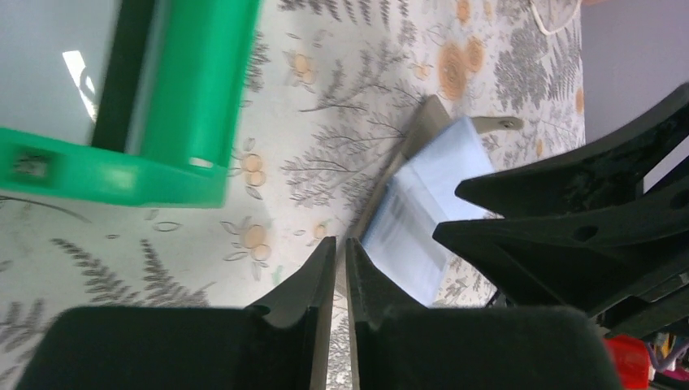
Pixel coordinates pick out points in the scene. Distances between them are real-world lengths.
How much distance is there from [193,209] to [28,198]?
0.180ft

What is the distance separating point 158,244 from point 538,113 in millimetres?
432

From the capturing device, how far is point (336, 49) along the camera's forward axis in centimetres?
20.2

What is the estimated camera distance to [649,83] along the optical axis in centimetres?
52.5

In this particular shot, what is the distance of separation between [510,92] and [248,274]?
0.327m

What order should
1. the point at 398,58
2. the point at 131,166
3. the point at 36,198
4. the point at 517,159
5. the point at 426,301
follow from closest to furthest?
1. the point at 131,166
2. the point at 36,198
3. the point at 398,58
4. the point at 426,301
5. the point at 517,159

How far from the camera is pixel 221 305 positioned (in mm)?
167

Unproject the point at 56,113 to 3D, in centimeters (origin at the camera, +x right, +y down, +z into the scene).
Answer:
(-9.7, -2.9, 11.6)

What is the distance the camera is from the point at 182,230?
152 millimetres

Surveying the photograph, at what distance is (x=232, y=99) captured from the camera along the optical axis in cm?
12.9

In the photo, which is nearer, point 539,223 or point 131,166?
point 131,166

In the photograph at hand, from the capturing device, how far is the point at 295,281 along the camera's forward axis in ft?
0.308

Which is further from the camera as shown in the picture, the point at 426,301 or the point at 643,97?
the point at 643,97

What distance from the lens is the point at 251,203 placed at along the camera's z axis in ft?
0.568

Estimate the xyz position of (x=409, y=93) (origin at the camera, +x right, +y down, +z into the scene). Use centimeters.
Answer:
(4.5, -7.6, 25.0)

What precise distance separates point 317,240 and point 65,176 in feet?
0.484

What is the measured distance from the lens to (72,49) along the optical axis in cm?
11.7

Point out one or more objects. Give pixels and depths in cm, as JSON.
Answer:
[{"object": "green bin", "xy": [194, 97], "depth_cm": 11.0}]
